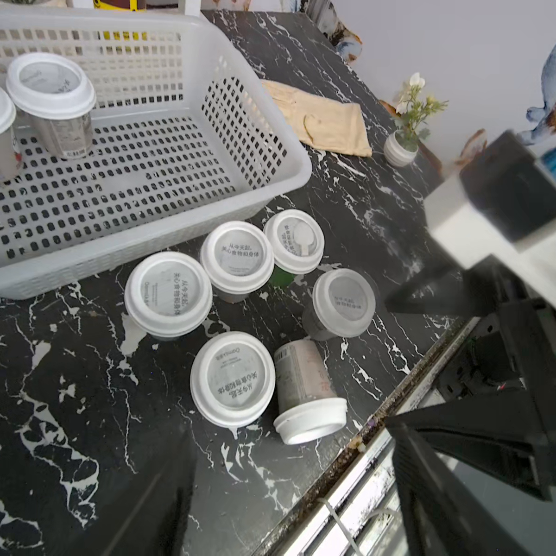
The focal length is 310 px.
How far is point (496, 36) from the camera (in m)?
0.555
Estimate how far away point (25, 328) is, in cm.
28.1
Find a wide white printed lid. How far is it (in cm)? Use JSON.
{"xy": [234, 371], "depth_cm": 26.5}
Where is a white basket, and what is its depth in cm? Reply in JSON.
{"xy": [197, 153], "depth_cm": 43.2}
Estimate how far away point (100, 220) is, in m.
0.340
